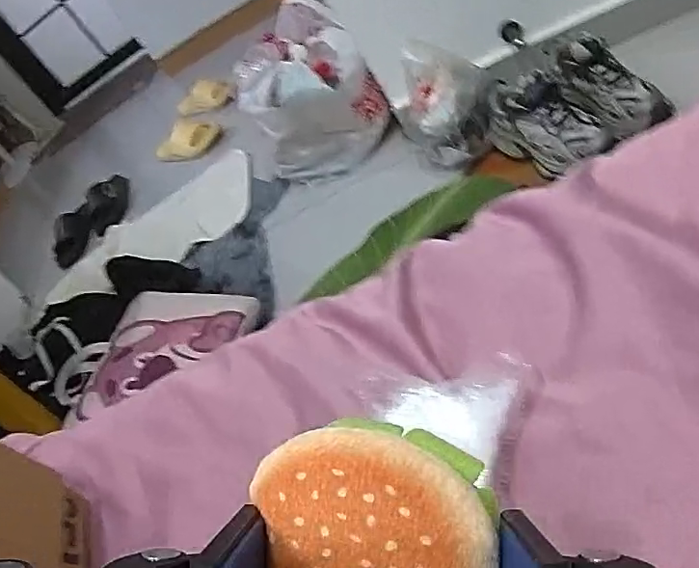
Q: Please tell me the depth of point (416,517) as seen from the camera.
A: About 11.6 cm.
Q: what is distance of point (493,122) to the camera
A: I'd estimate 115.4 cm.
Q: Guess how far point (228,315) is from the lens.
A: About 117.5 cm from the camera.
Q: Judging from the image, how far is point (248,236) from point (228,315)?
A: They're about 29.6 cm apart.
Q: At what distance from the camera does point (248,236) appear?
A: I'd say 143.2 cm.
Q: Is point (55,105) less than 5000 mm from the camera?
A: yes
